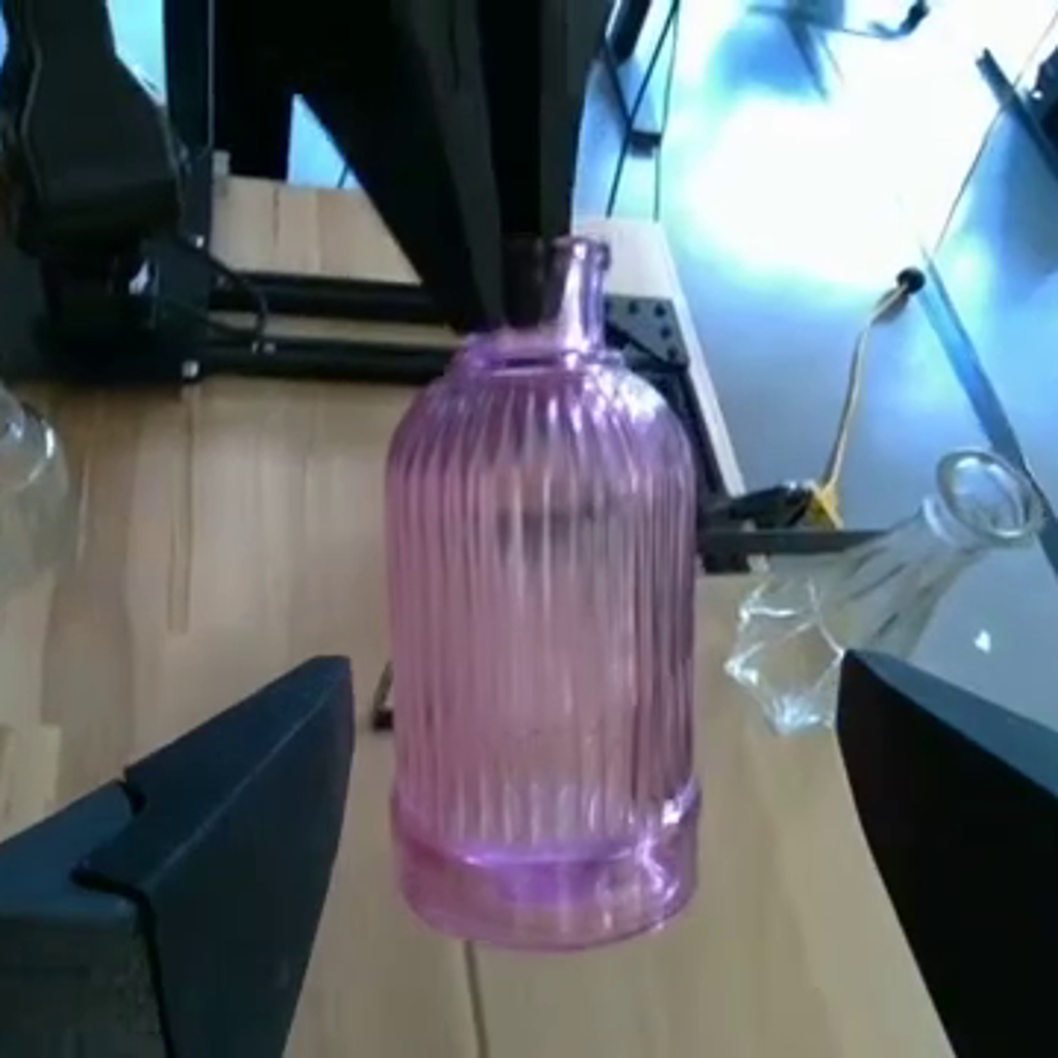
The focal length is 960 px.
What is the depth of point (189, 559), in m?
0.515
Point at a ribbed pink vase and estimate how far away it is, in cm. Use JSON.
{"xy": [539, 465], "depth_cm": 16.2}
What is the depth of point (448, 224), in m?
0.164
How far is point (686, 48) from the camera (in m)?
2.604
